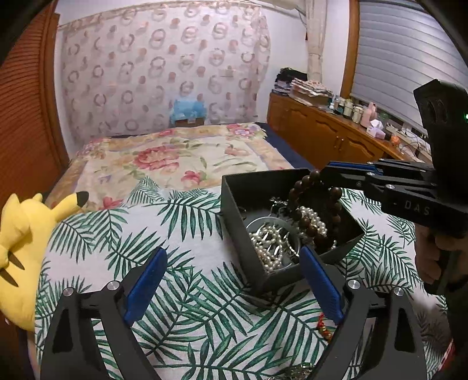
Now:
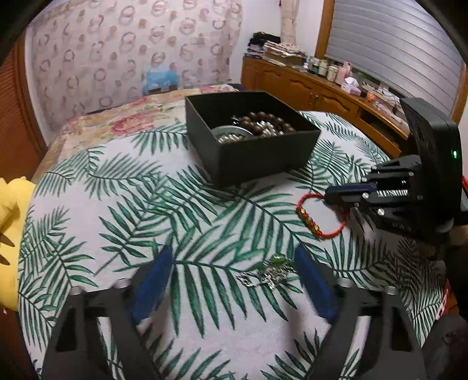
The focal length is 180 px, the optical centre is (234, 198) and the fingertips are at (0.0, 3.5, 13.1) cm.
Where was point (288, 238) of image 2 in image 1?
[315, 344]
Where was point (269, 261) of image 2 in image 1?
[296, 367]
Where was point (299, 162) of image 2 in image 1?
[336, 261]
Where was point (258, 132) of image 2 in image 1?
[299, 221]
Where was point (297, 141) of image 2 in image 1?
[342, 250]
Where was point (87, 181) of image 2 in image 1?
[109, 256]
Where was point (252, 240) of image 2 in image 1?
[283, 349]
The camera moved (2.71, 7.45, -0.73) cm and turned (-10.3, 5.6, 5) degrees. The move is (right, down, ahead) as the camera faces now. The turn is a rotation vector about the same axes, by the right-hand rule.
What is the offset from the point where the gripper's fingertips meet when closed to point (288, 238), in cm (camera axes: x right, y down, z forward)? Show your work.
In image 1: (315, 344)
Lens distortion: too large to triangulate
Depth by eye ≈ 15.4 cm
Right of the camera ≈ 4.9 cm
Down from the camera ≈ 3.6 cm
From the fingertips = (right, down, depth) − fingertips = (4.9, 3.6, 15.4) − (0.0, 3.5, 13.1) = (4.9, 0.1, 2.3) cm
If I closed now, would that point be between the fingertips? no
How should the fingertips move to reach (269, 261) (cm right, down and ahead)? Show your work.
In image 1: (296, 367)
Lens distortion: too large to triangulate
Depth by eye ≈ 14.0 cm
Right of the camera ≈ 2.9 cm
Down from the camera ≈ 5.1 cm
From the fingertips = (right, down, depth) − fingertips = (2.9, 5.1, 14.0) − (0.0, 3.5, 13.1) = (2.9, 1.6, 0.9) cm
If I closed now, would that point be between the fingertips? maybe
